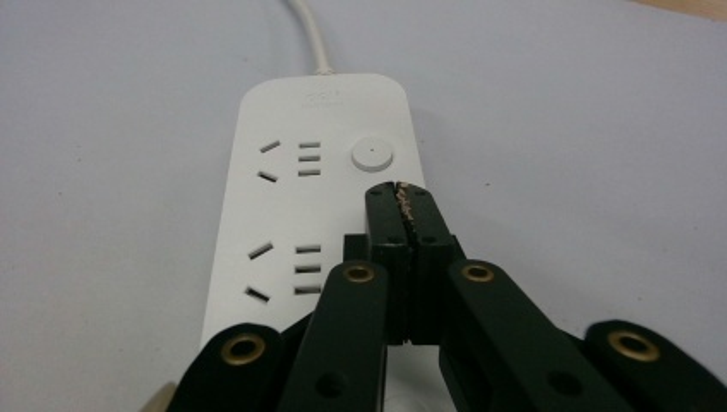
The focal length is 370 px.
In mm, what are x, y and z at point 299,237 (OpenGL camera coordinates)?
(-19, -10, -112)

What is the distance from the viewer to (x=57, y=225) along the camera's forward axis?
0.15m

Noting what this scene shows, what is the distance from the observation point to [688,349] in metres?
0.12

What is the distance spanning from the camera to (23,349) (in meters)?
0.12

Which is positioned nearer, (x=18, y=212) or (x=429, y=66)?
(x=18, y=212)

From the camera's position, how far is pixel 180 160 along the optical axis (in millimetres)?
174

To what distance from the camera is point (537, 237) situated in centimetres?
14.6

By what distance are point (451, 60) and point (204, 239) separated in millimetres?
162

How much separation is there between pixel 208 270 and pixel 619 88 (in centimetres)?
22.0

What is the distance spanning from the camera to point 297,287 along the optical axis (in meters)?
0.10

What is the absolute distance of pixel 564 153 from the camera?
0.17 metres

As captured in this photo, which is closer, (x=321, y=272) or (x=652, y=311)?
(x=321, y=272)

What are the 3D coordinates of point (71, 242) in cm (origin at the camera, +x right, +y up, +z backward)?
(-11.8, -1.5, -14.9)

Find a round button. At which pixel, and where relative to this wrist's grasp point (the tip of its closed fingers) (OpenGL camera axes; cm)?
(371, 155), offset (-0.6, 2.4, -1.5)

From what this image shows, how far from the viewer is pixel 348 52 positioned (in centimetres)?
21.8

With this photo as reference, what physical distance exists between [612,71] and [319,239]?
0.20 metres

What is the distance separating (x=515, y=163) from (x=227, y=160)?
132mm

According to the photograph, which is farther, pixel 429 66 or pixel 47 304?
pixel 429 66
